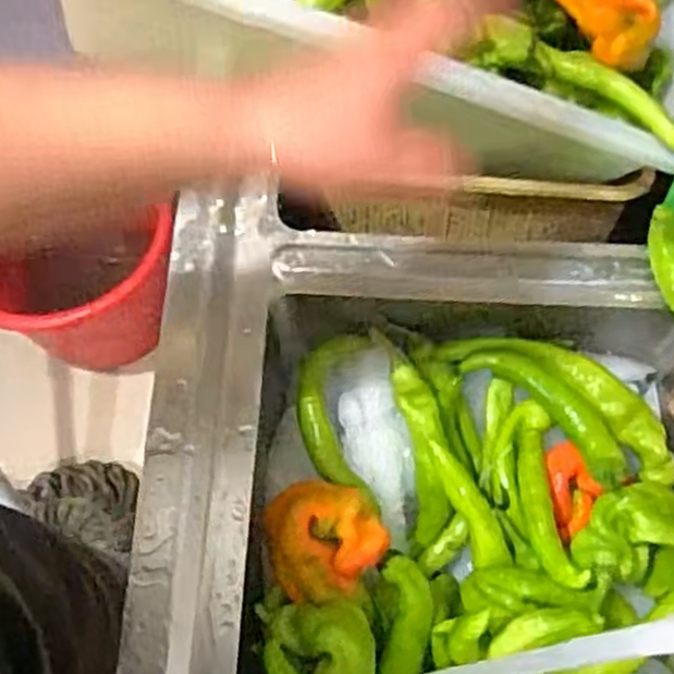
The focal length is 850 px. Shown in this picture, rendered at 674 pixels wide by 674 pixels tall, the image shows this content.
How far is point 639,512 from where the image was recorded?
55.7 centimetres

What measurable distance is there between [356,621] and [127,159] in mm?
306

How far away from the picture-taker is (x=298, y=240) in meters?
0.621

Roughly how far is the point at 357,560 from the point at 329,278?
7.70 inches

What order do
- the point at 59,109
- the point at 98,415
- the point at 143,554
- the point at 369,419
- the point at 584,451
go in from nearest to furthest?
1. the point at 59,109
2. the point at 143,554
3. the point at 584,451
4. the point at 369,419
5. the point at 98,415

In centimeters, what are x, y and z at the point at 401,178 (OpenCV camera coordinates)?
(5.0, -12.0, 65.6)

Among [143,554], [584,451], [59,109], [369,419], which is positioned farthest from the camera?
[369,419]

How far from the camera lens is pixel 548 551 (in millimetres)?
574

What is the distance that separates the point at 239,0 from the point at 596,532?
1.325 feet

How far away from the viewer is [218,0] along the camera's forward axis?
51.5 cm

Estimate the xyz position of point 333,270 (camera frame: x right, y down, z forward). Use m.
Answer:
(-0.001, -0.046, 0.606)

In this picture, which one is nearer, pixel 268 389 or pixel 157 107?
pixel 157 107

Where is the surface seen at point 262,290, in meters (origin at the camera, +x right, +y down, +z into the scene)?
(-0.050, -0.032, 0.601)

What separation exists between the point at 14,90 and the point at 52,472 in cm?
104.6

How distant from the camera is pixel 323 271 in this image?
1.990 ft

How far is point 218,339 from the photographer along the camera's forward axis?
1.937 ft

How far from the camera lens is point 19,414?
1351 mm

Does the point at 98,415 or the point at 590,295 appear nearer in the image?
the point at 590,295

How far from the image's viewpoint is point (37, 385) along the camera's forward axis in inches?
54.34

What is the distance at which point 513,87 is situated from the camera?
0.555 meters

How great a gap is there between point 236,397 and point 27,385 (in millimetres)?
897

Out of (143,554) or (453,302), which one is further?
(453,302)

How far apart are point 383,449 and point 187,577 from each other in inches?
7.27
